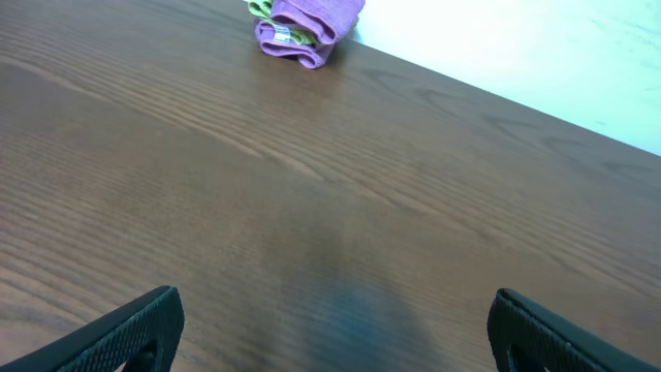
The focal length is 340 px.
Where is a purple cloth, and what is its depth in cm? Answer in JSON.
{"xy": [313, 56], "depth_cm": 45.5}
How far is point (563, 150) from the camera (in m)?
0.505
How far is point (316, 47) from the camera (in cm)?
45.0
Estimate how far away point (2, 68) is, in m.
0.314
